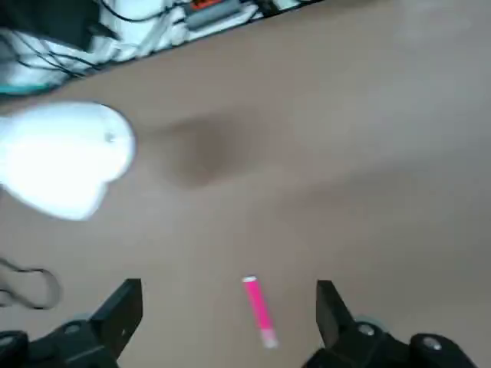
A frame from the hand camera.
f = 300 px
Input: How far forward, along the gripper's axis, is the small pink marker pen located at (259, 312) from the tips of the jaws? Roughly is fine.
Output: 35 centimetres along the approach axis.
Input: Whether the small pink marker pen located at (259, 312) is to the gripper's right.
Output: yes
